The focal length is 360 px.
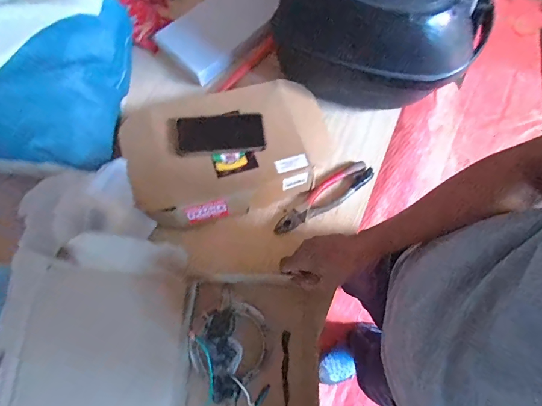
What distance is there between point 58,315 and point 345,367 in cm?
112.2

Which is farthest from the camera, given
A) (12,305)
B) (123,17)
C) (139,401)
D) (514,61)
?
(514,61)

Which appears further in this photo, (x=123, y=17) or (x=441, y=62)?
(x=123, y=17)

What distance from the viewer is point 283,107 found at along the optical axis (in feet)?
2.316

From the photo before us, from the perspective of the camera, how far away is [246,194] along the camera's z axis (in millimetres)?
677

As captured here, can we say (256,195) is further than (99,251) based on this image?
Yes

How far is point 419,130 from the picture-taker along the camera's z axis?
5.417 feet

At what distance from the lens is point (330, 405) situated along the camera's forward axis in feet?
4.356

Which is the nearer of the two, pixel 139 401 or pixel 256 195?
pixel 139 401

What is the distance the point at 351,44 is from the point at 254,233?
381 millimetres

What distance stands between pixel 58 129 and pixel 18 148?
0.231ft

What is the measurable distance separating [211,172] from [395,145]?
122.0 centimetres

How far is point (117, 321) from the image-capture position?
1.900 feet

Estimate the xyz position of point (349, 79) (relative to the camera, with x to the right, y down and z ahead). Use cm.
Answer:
(14.8, -23.3, 68.0)

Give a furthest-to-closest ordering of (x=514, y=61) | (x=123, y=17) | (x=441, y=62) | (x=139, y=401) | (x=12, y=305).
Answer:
(x=514, y=61), (x=123, y=17), (x=441, y=62), (x=139, y=401), (x=12, y=305)

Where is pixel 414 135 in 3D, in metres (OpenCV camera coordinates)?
(0.656, -0.312, 1.648)

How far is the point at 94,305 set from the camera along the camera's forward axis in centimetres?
55.9

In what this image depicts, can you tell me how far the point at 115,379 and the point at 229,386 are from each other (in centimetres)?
21.7

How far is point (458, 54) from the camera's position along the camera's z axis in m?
0.637

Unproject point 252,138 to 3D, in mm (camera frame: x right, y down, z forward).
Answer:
(-35, -121, 675)

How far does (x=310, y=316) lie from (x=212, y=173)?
31.6 centimetres

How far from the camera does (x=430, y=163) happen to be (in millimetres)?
1648

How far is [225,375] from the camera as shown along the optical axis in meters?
0.456
